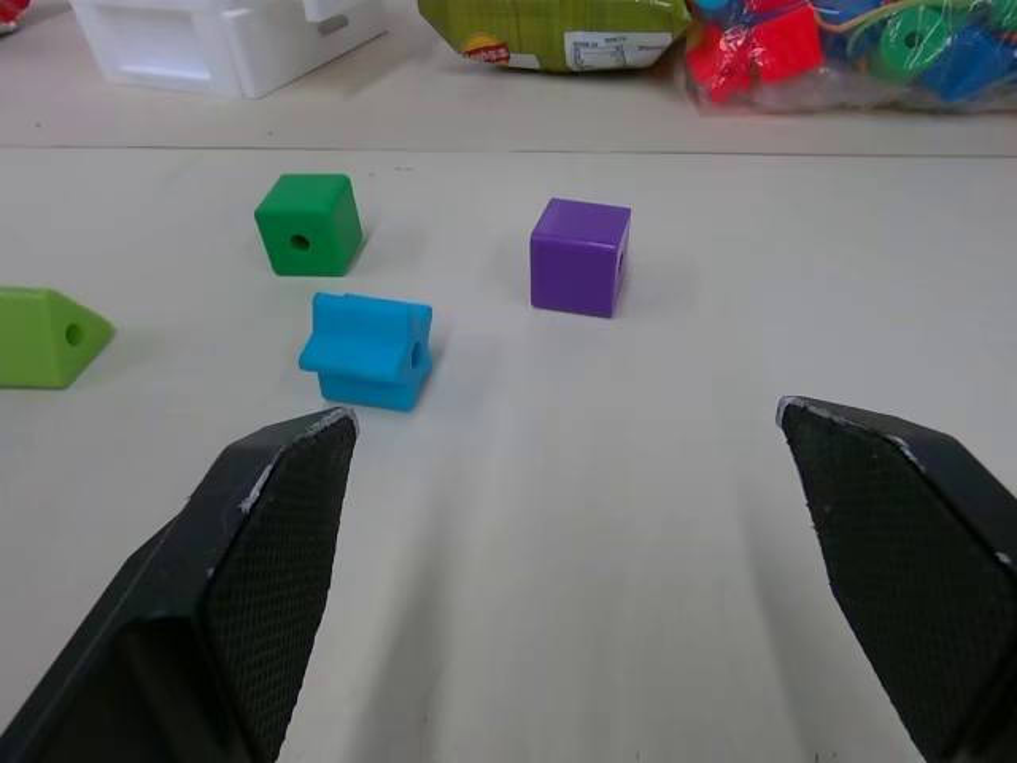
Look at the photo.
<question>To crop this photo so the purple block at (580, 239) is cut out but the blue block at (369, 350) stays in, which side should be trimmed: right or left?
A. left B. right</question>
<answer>B. right</answer>
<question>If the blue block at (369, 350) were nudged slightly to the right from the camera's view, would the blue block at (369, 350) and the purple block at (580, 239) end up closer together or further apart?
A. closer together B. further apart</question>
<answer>A. closer together</answer>
